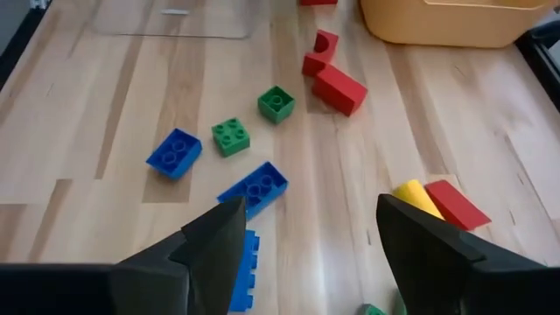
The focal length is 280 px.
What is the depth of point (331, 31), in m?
0.44
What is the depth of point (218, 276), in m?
0.08
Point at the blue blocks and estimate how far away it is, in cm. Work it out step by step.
Location: (255, 187)
Endpoints: (243, 177), (265, 207)
Size in the image = √((265 − 243)² + (207 − 177)²) = 37 px
Physical size ≈ 3.6 cm
Distance = focal length × physical size / size in the image = 280 × 3.6 / 37 = 27.2 cm
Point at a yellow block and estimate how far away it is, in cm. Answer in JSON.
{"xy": [414, 194], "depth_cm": 28.3}
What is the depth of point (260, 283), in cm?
25.7
